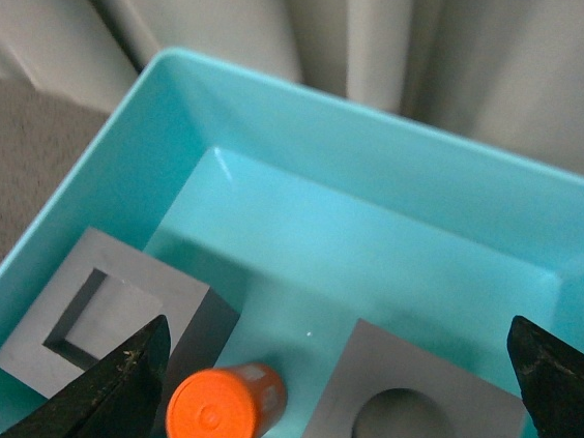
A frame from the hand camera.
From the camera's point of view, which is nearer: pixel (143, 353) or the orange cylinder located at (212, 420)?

The nearer one is pixel (143, 353).

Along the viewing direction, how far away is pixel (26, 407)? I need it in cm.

Maybe 22.3 centimetres.

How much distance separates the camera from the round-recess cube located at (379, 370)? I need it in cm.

It's roughly 20.2 centimetres from the lens.

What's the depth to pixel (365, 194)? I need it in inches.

Estimated at 12.5 inches.

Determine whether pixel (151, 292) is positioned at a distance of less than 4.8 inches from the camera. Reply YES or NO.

NO

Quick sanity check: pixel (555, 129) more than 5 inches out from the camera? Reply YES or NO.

YES

